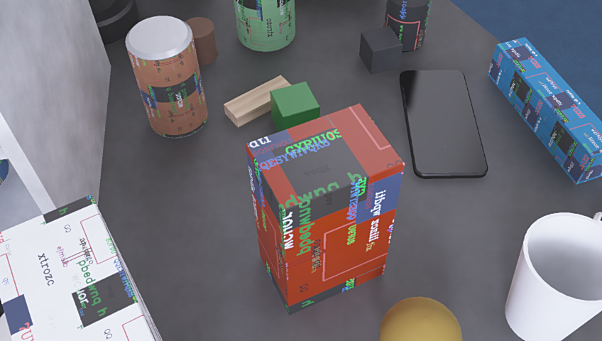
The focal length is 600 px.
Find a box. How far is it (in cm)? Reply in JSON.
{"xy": [324, 204], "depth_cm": 42.8}
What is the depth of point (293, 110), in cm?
63.9
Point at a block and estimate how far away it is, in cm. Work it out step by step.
Location: (380, 50)
Edges: (375, 28), (385, 70)
Span in pixels = √((385 - 375)² + (70 - 28)²) = 43 px
True span ≈ 5.2 cm
Depth = focal length · true span / span in pixels = 600 · 5.2 / 43 = 72.6 cm
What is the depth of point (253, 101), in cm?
68.6
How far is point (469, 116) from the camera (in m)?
0.677
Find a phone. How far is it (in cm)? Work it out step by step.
Location: (441, 125)
Edges: (407, 130), (475, 119)
Span in pixels = √((475 - 407)² + (130 - 119)²) = 69 px
True span ≈ 7.9 cm
Depth = focal length · true span / span in pixels = 600 · 7.9 / 69 = 68.7 cm
